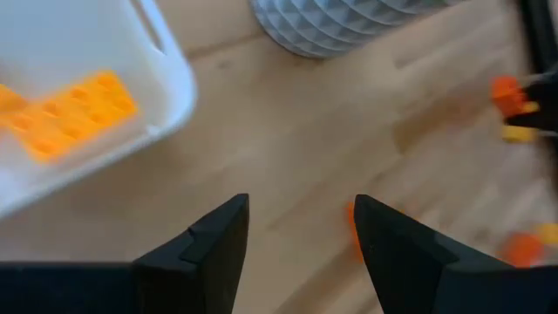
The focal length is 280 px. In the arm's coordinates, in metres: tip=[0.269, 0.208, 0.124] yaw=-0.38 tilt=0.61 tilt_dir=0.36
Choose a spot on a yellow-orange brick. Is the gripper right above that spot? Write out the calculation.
Yellow-orange brick: at (71, 113)
Spot straight below the gripper: (217, 190)
Offset right in the image ≈ -0.096 m
Offset up in the image ≈ 0.050 m
Image right, in the arm's axes = (cos(yaw), sin(yaw)) = (cos(-0.38), sin(-0.38)) = (0.929, -0.371)
Image up, in the arm's axes = (-sin(yaw), cos(yaw)) = (0.371, 0.929)
Move = offset right * image right + offset up * image up = -0.096 * (0.929, -0.371) + 0.050 * (0.371, 0.929) = (-0.071, 0.082) m
New position = tip + move = (0.269, 0.208) + (-0.071, 0.082) = (0.198, 0.290) m
Distance to move = sqrt((-0.071)^2 + 0.082^2) = 0.108 m
Lined up (within 0.02 m)? 0.108 >= 0.02, so no
